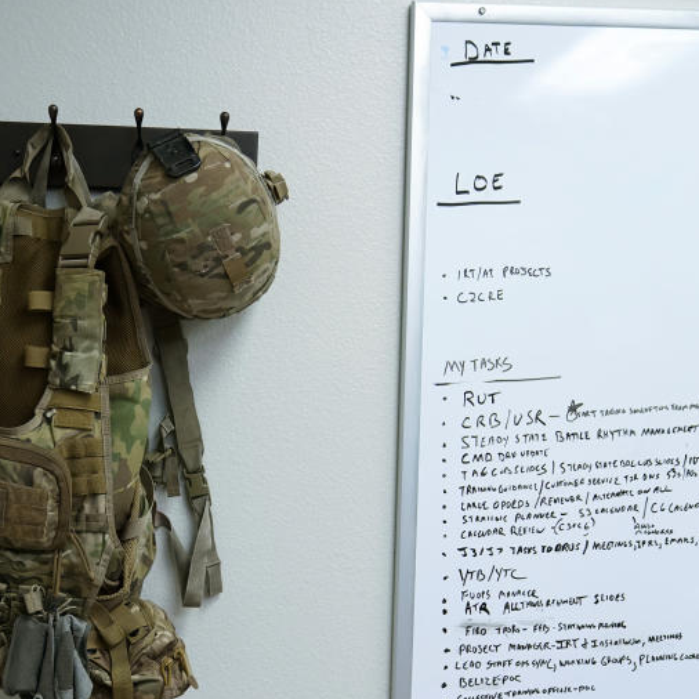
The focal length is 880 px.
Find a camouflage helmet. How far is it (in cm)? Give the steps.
Location: (200, 225)
Edge pixels: (178, 131), (223, 317)
Size in the image = √((223 - 178)² + (317 - 131)²) = 191 px
Real size ≈ 26.4 cm
Depth = focal length · real size / size in the image = 880 · 26.4 / 191 = 121.6 cm
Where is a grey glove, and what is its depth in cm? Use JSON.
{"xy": [50, 684], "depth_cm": 121.7}
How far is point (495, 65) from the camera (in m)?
1.366
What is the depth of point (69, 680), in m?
1.216
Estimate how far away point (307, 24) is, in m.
1.360
